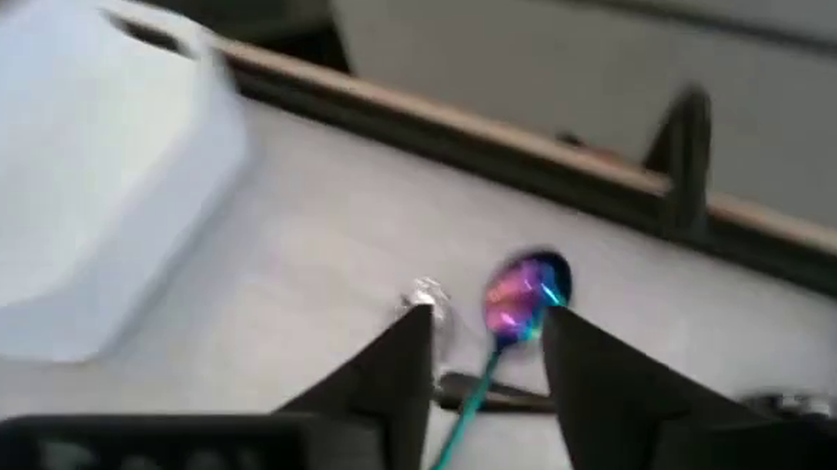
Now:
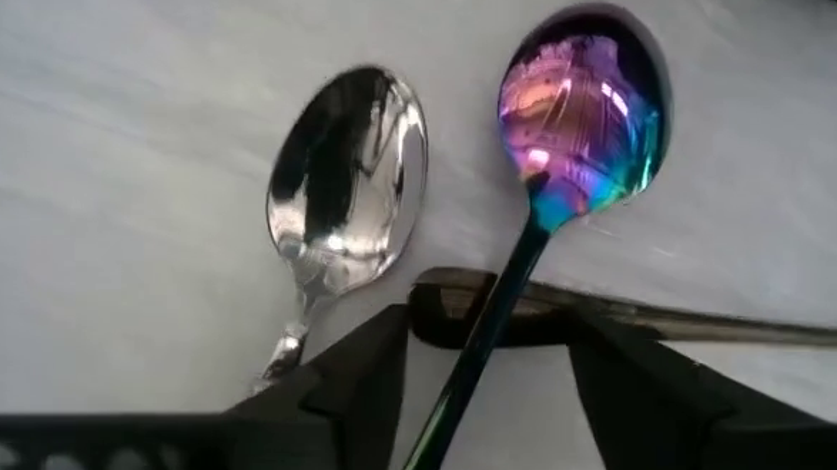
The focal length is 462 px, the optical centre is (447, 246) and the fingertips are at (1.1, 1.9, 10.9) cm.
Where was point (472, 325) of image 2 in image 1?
[464, 398]
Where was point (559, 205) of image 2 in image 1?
[509, 338]
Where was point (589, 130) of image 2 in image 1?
[530, 306]
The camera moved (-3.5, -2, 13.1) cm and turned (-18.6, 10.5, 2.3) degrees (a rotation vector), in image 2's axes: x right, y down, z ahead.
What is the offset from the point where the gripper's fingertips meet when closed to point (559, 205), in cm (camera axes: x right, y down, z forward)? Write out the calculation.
Same point in image 1: (509, 338)
Lens distortion: small
Without the rotation = (509, 338) rotated by (18.6, -10.5, -2.3) degrees = (424, 185)
Disparity in x = 424 − 559 = -135 px
Pixels from centre = 424 − 447 = -23 px
Depth = (focal length × move right − pixels from centre × move ahead) ÷ disparity = (462 × (-3.5) − (-23) × 13.1) ÷ (-135) = (-1617 − (-301.3)) ÷ (-135) = -1315.7 ÷ (-135) = 9.7 cm
Right of the camera = (x − centre x) × depth ÷ focal length = (559 − 447) × 9.7 ÷ 462 = 2.4 cm
Down from the camera = (y − centre y) × depth ÷ focal length = (205 − 246) × 9.7 ÷ 462 = -0.9 cm
Offset = (right, down, depth) − fingertips = (2.4, -0.9, 9.7) − (1.1, 1.9, 10.9) = (1.3, -2.8, -1.2) cm
Between the fingers? no
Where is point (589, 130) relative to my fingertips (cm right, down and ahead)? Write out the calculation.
Same point in image 1: (530, 306)
Lens distortion: small
Without the rotation = (530, 306) rotated by (18.6, -10.5, -2.3) degrees = (443, 153)
Disparity in x = 443 − 589 = -146 px
Pixels from centre = 443 − 447 = -4 px
Depth = (focal length × move right − pixels from centre × move ahead) ÷ disparity = (462 × (-3.5) − (-4) × 13.1) ÷ (-146) = (-1617 − (-52.4)) ÷ (-146) = -1564.6 ÷ (-146) = 10.7 cm
Right of the camera = (x − centre x) × depth ÷ focal length = (589 − 447) × 10.7 ÷ 462 = 3.3 cm
Down from the camera = (y − centre y) × depth ÷ focal length = (130 − 246) × 10.7 ÷ 462 = -2.7 cm
Offset = (right, down, depth) − fingertips = (3.3, -2.7, 10.7) − (1.1, 1.9, 10.9) = (2.2, -4.6, -0.2) cm
Between the fingers? no
